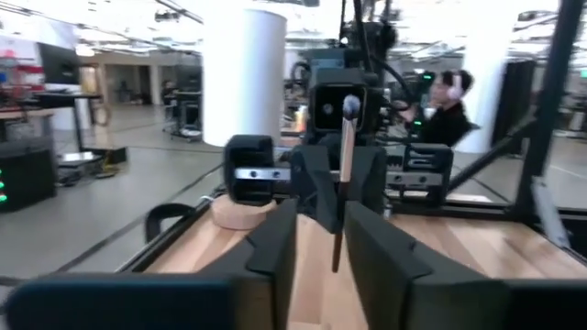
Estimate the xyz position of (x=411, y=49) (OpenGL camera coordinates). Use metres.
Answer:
(1.802, 1.838, -4.585)

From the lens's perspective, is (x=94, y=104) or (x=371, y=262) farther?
(x=94, y=104)

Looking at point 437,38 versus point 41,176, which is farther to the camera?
point 437,38

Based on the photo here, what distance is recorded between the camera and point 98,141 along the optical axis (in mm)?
4292

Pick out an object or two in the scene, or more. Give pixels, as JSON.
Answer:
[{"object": "brush", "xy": [346, 147]}]

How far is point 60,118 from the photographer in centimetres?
394.9

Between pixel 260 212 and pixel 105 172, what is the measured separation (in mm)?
3974

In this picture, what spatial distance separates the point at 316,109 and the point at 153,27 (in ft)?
18.883

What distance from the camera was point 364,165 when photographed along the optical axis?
22.3 cm

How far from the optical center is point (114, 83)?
509.0 centimetres

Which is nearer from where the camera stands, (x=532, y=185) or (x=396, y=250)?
(x=396, y=250)

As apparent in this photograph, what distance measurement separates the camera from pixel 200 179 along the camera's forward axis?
370.1 cm

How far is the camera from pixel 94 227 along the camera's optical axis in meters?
2.408

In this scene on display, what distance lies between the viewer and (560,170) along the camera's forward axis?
4048mm

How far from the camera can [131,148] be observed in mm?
5137

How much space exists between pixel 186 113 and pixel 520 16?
17.909ft

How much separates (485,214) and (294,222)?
0.745 m

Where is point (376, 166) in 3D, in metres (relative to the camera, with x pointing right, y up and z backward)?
(0.062, 0.001, -0.229)
